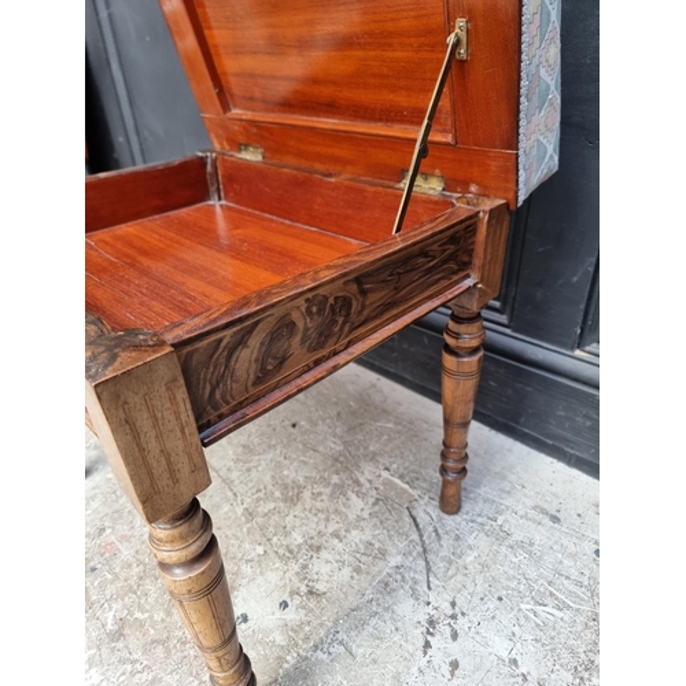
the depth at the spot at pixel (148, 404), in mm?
Roughly 555 mm.
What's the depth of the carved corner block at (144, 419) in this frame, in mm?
The carved corner block at (144, 419) sits about 556 mm away.
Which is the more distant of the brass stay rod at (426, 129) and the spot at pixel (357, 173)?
The spot at pixel (357, 173) is more distant.
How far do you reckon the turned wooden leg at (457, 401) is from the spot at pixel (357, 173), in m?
About 0.290 m, straight-line.
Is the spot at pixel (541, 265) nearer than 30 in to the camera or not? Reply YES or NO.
NO
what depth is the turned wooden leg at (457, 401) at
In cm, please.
Roughly 88.8 cm from the viewpoint.
